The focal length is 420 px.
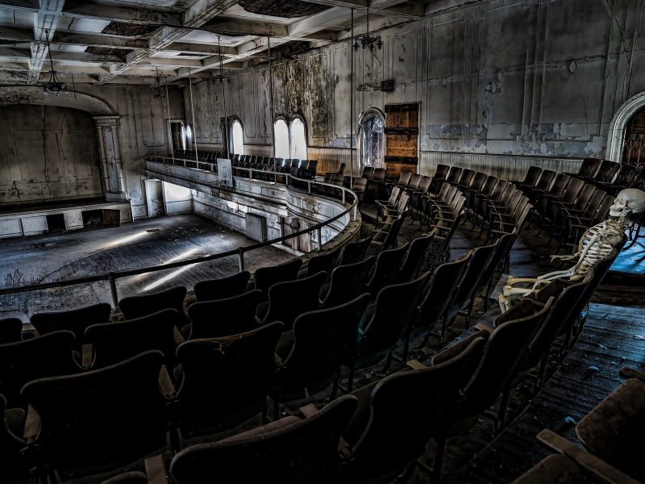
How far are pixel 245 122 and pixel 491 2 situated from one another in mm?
13465

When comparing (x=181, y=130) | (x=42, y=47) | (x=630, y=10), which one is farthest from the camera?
(x=181, y=130)

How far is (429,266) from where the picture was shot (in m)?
5.55

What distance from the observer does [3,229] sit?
68.9 ft

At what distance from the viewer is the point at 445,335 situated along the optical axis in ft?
12.6

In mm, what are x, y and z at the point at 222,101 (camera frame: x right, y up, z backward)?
(-5357, 7509, -22531)

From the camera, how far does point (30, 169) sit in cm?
2359

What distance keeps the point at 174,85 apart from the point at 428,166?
2006cm

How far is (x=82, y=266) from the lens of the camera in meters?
16.8

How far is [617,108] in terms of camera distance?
306 inches

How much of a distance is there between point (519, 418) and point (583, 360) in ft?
3.41

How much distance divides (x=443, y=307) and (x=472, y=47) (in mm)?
8893

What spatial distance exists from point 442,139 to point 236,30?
21.8ft

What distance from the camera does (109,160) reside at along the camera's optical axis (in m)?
24.4

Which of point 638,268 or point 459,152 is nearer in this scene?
point 638,268

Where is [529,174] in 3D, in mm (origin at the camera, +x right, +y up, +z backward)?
(4156, 1353, -8484)

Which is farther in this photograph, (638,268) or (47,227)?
(47,227)

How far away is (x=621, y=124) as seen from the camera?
7.79 m

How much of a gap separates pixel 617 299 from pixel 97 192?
90.2ft

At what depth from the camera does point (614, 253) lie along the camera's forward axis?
3.16 m

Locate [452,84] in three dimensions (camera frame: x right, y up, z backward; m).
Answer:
(3.31, 4.00, -10.72)

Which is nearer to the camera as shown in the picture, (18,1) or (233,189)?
(18,1)

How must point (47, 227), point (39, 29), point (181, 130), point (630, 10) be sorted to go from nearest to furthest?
point (630, 10)
point (39, 29)
point (47, 227)
point (181, 130)
